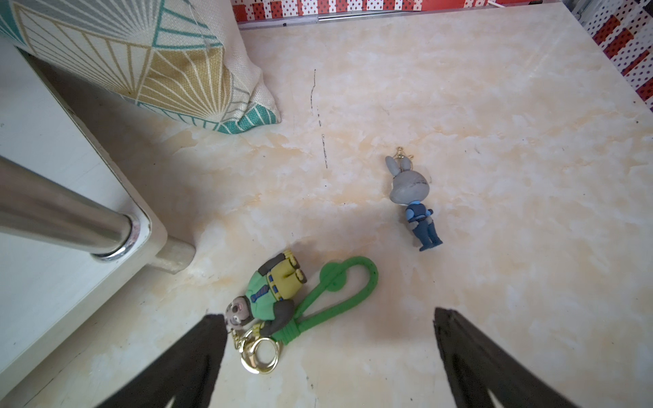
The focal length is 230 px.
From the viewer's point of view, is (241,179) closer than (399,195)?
No

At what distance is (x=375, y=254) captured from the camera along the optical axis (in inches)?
7.90

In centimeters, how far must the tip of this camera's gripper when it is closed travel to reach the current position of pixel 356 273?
10.2

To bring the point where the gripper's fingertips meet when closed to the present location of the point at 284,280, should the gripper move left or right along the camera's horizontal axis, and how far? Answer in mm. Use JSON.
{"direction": "left", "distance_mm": 35}

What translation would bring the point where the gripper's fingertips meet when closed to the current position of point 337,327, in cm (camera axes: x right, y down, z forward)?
(0.7, 4.2, 8.3)

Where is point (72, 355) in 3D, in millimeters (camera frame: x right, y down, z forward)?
(-203, 115, 181)

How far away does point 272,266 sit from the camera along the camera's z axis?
184 millimetres

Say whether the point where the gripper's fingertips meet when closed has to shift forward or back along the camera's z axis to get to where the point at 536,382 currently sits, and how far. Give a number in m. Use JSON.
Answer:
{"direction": "back", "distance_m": 0.035}

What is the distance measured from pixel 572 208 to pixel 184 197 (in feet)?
1.223

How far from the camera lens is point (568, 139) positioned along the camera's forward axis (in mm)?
238

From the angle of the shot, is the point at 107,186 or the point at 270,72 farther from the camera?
the point at 270,72

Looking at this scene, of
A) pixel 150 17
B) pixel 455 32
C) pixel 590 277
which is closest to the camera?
pixel 150 17

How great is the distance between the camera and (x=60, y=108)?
20.7 cm

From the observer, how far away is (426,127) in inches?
10.13

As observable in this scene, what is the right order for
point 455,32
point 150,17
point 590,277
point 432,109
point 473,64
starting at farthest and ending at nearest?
point 455,32 > point 473,64 > point 432,109 > point 590,277 > point 150,17

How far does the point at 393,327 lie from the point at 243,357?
116 mm

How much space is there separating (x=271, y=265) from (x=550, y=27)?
468 millimetres

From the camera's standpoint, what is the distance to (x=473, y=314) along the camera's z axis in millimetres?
176

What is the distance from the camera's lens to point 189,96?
8.49 inches

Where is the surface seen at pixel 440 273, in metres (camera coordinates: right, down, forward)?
(0.093, 0.057, 0.190)

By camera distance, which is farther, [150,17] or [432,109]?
[432,109]

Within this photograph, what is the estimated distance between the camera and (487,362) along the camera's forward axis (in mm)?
67

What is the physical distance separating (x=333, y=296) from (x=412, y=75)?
0.268 metres

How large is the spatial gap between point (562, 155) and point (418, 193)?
0.167m

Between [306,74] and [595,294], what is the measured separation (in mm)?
351

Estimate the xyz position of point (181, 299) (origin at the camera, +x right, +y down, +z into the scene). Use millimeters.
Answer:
(-126, 79, 194)

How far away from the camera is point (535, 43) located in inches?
12.05
